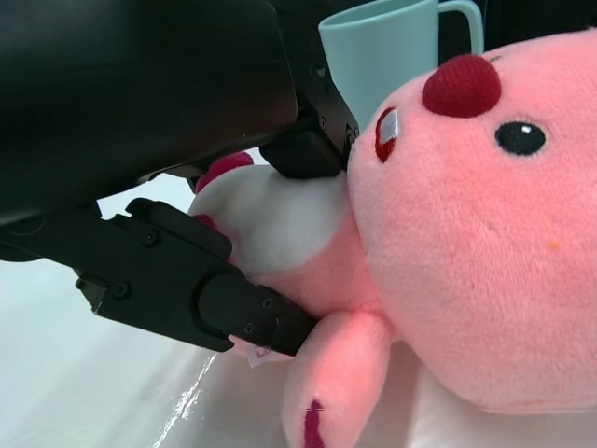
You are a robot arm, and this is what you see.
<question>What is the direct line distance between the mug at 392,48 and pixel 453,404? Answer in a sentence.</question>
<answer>The direct distance between the mug at 392,48 and pixel 453,404 works out to 21.7 cm.</answer>
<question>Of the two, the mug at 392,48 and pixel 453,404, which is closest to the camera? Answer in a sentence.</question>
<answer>Looking at the mug at 392,48 and pixel 453,404, what sits nearer the lens is pixel 453,404.</answer>
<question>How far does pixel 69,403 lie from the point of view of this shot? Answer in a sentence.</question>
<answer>The estimated depth of pixel 69,403 from the camera is 14.4 cm.</answer>
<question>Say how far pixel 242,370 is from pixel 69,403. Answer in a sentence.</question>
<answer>Pixel 242,370 and pixel 69,403 sit about 7.0 cm from each other.</answer>
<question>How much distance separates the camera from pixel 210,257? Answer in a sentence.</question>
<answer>Seen from the camera, pixel 210,257 lies at a depth of 9.3 cm.</answer>
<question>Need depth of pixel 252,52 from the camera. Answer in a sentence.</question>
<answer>The distance from the camera to pixel 252,52 is 7.5 cm.</answer>
